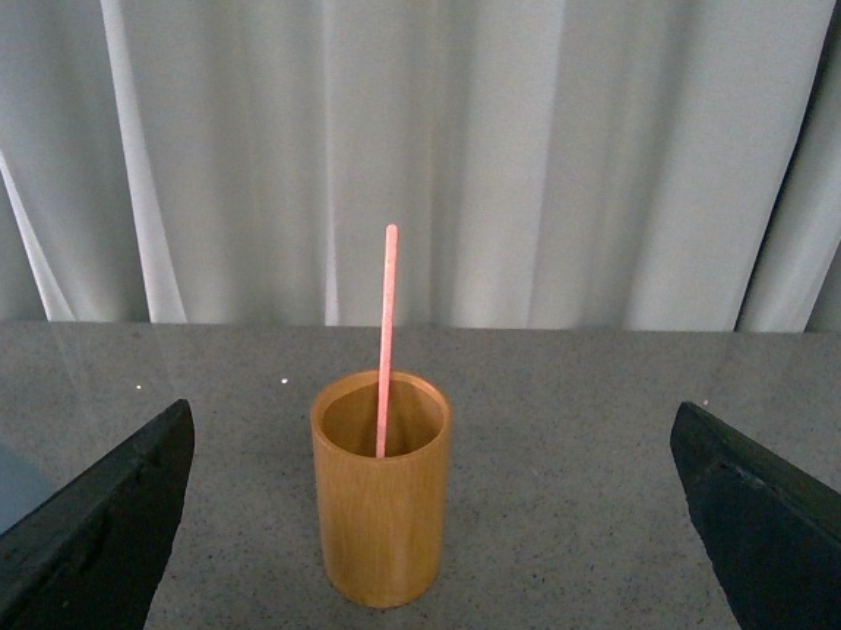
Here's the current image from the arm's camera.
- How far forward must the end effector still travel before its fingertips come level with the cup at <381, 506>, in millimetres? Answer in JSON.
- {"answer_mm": 139}
